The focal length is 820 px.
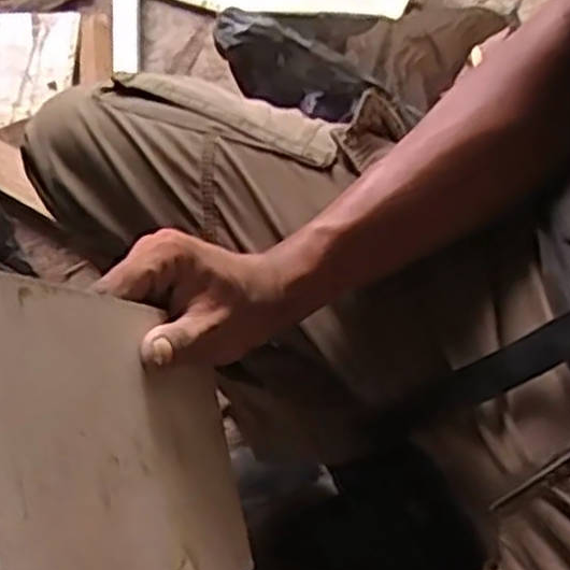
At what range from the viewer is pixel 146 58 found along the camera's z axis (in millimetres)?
1021

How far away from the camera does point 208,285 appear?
1.405 feet

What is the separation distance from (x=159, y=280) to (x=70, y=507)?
15.8 cm

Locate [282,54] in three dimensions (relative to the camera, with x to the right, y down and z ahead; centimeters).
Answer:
(-0.4, -18.6, 69.1)

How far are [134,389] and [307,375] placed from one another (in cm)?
24.9

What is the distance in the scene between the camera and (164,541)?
35.3cm

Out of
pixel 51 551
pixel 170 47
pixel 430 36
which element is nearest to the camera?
pixel 51 551

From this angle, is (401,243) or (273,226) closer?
(401,243)

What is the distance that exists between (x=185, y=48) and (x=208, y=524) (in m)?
0.727

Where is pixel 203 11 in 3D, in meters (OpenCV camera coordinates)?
(-0.101, -0.332, 1.036)

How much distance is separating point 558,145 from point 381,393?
17.3 centimetres

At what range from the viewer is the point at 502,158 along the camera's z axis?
473mm

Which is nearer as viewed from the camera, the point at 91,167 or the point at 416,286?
the point at 416,286

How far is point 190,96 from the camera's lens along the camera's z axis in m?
0.584

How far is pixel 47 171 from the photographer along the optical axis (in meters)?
0.591

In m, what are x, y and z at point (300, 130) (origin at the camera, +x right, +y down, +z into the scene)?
(0.010, -0.103, 0.570)

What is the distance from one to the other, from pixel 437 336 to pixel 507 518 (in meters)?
0.113

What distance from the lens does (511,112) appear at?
47.1cm

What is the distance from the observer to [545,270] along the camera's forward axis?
18.55 inches

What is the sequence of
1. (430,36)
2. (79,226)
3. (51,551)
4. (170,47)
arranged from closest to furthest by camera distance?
(51,551)
(79,226)
(430,36)
(170,47)

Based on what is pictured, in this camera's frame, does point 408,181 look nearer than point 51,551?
No

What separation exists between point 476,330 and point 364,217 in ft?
0.312

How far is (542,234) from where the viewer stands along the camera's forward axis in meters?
0.476
